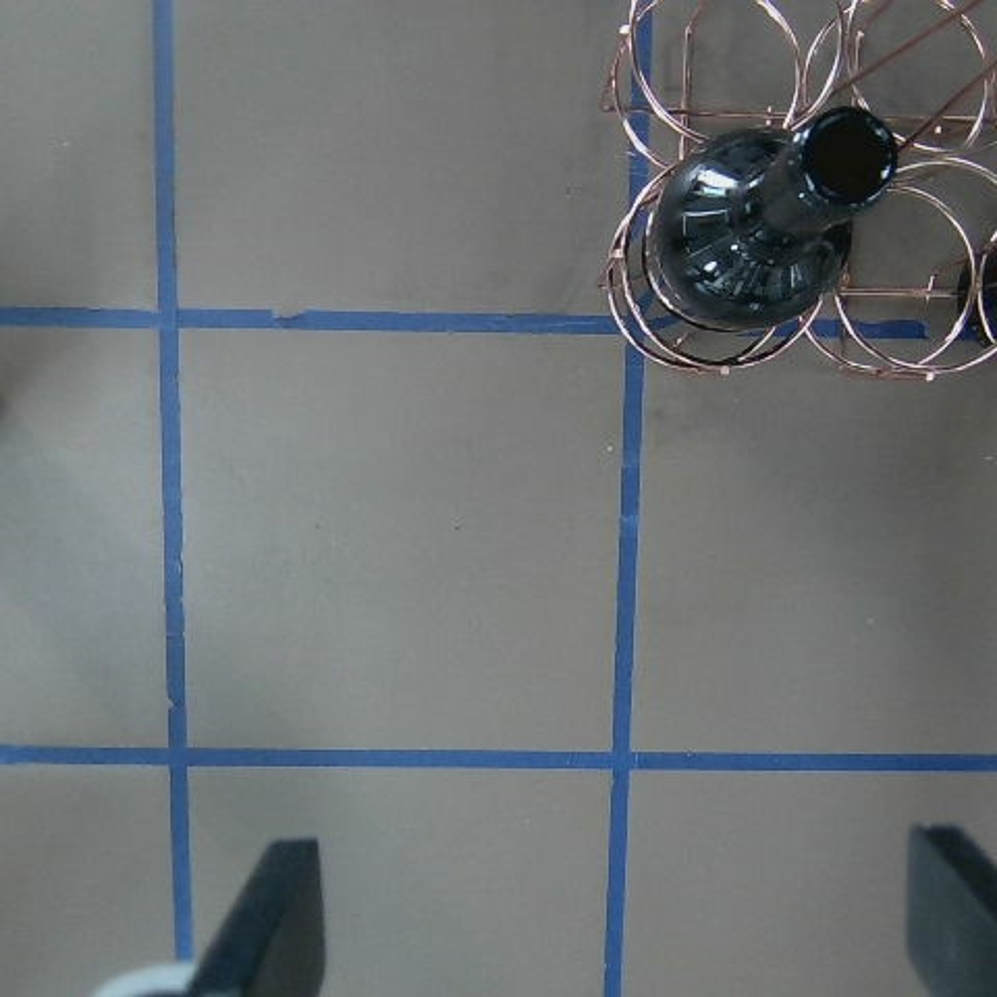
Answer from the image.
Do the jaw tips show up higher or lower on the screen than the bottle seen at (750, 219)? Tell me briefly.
In the 2D image, the jaw tips appear lower than the bottle seen at (750, 219).
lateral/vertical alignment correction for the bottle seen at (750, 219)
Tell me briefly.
Approximately 0.058m right and 0.136m up.
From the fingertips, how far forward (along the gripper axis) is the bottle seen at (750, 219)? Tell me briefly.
0.171m ahead.
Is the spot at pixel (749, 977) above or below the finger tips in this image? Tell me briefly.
In the image, the spot at pixel (749, 977) is below the finger tips.
